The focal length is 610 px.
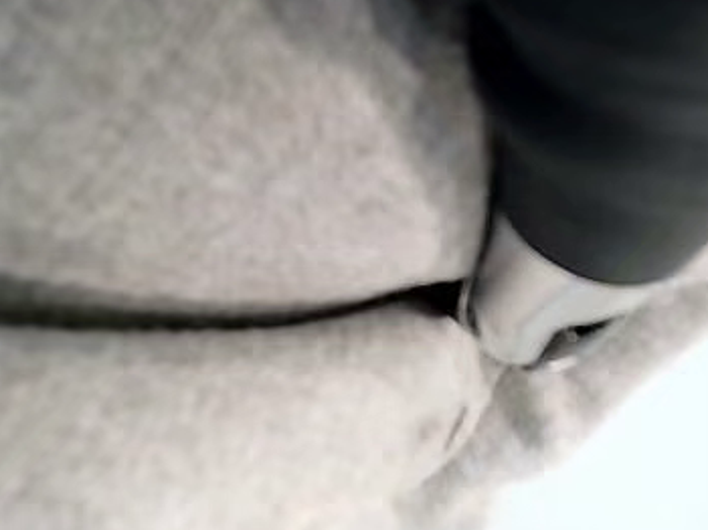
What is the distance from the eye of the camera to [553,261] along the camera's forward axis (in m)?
0.074

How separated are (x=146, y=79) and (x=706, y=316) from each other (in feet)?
0.308

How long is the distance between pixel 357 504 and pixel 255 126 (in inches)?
2.30

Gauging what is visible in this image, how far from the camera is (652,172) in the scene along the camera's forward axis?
6.2 centimetres

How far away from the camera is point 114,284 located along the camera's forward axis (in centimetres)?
6.7

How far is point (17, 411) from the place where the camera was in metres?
0.065

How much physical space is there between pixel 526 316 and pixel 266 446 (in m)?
0.038

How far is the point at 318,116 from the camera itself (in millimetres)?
65

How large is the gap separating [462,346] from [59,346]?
56mm

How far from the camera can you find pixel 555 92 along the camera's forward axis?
0.062 metres

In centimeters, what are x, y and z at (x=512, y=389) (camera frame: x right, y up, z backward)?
(2.9, -2.2, -11.2)

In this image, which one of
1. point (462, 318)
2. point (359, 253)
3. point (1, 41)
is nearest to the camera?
point (1, 41)

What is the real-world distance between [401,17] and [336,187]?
2.0 cm

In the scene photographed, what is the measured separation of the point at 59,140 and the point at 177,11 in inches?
0.62

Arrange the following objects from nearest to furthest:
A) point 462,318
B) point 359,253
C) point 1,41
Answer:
point 1,41
point 359,253
point 462,318

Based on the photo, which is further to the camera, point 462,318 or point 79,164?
point 462,318

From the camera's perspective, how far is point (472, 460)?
11.1cm

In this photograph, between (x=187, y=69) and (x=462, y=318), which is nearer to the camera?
(x=187, y=69)

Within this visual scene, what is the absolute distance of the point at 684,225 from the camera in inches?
2.68

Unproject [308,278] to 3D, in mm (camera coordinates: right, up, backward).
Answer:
(-5, -1, -74)

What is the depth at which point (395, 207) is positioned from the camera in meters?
0.072

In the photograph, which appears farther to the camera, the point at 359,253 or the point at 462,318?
the point at 462,318

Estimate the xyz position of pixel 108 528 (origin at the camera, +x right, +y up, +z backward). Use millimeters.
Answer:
(-27, -29, -72)
